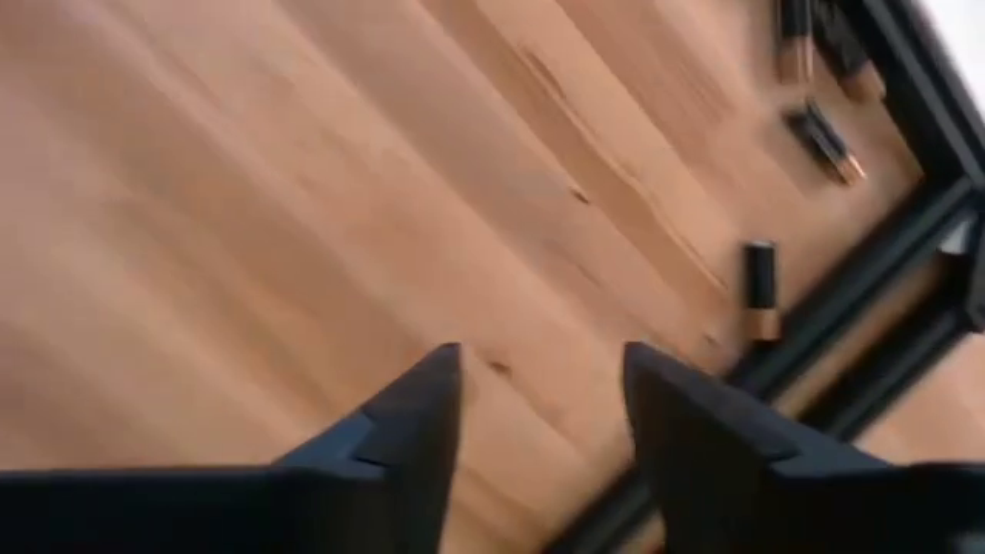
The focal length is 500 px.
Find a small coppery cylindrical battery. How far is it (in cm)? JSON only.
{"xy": [761, 248], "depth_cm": 24.4}
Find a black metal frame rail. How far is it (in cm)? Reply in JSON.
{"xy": [928, 102], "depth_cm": 23.1}
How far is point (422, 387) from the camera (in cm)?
8.1
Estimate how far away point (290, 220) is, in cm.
21.2
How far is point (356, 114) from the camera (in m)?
0.208
